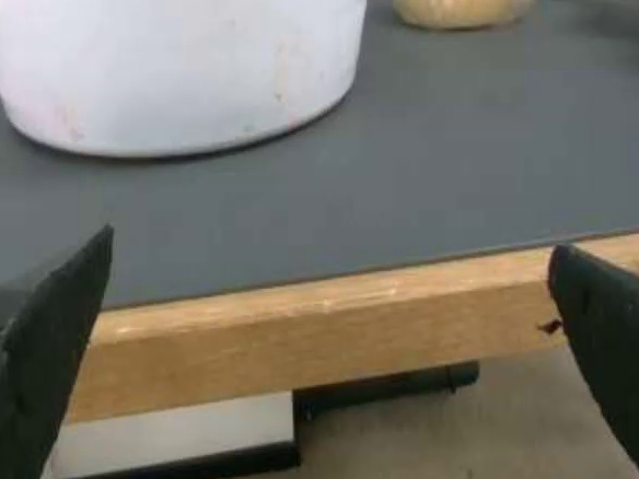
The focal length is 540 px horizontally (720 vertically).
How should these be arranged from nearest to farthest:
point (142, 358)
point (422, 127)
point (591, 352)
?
point (591, 352)
point (142, 358)
point (422, 127)

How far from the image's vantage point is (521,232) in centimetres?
18.1

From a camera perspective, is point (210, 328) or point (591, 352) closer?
point (591, 352)

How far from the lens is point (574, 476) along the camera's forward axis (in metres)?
1.08

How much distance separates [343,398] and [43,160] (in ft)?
3.46

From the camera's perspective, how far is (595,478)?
42.27 inches

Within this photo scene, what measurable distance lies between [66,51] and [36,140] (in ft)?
0.17

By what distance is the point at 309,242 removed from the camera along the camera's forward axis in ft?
0.58

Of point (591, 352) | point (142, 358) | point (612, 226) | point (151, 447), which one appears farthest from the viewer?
point (151, 447)

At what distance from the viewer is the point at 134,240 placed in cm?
17.8

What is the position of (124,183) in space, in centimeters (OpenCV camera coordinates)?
(-7.8, -1.7, 20.8)

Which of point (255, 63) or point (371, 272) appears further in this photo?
point (255, 63)

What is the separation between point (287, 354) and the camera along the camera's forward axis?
0.16 m

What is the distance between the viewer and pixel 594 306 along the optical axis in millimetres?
105

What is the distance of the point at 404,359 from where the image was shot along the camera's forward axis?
168 millimetres

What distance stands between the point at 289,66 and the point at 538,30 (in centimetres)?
22.9

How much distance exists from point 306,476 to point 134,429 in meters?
0.35

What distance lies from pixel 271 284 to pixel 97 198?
0.08 metres

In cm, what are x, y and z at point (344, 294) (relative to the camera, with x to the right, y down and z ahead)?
(0.7, 1.2, 15.9)

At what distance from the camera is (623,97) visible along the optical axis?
273 millimetres

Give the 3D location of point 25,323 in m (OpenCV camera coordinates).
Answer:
(-0.049, 0.010, 0.084)

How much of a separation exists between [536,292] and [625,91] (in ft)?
0.51

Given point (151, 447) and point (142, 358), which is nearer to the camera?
point (142, 358)
